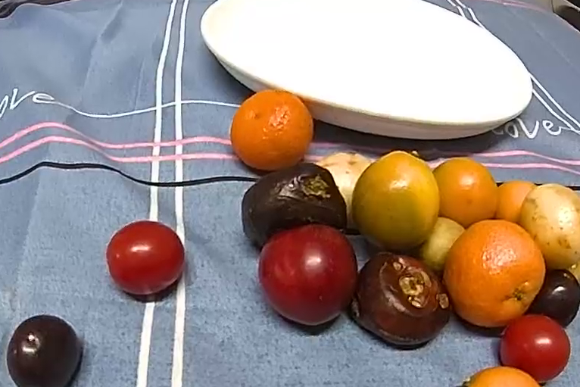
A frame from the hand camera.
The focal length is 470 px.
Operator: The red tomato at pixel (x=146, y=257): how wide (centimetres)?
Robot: 3.3
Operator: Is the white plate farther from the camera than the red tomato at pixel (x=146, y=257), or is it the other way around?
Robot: white plate
